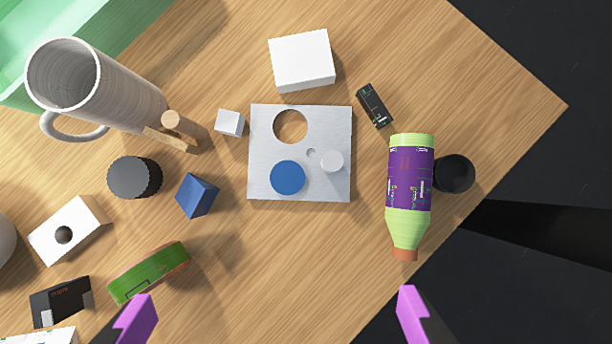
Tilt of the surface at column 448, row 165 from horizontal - 0°
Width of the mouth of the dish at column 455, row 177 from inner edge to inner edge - 4.8 centimeters
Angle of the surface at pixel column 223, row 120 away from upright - 90°
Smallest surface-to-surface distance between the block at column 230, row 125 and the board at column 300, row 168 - 0.9 centimeters
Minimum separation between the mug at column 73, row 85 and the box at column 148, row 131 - 0.7 centimeters
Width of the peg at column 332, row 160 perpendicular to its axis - 2.6 centimeters
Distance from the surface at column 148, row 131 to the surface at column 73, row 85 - 9.0 centimeters
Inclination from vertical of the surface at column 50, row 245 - 90°
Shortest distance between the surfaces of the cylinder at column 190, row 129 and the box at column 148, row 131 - 0.8 centimeters
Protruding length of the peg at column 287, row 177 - 0.6 centimeters
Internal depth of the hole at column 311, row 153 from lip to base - 0.4 centimeters
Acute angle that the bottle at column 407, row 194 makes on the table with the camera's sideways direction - 85°
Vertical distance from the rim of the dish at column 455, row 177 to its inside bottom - 1.9 centimeters
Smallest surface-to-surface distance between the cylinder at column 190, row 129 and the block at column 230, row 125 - 1.9 centimeters
